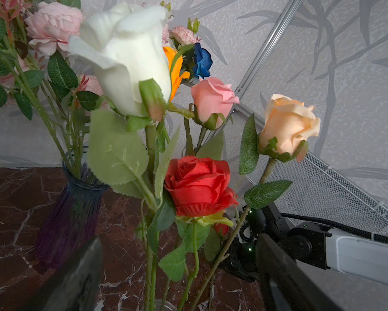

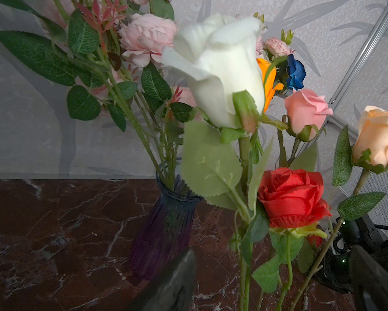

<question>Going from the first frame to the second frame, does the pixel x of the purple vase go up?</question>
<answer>Yes.</answer>
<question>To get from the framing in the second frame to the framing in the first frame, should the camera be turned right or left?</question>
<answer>Right.</answer>
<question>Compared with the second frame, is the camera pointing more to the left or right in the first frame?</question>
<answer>Right.</answer>
